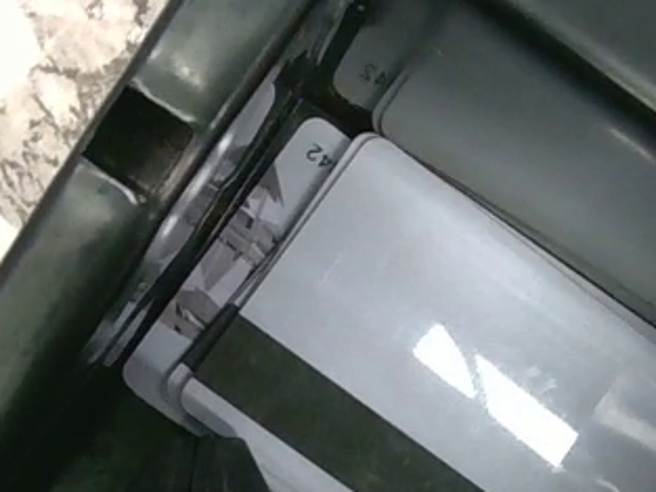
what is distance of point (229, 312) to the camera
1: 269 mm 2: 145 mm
2: 145 mm
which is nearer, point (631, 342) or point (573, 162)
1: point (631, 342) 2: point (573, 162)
2: point (573, 162)
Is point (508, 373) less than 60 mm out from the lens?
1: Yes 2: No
2: No
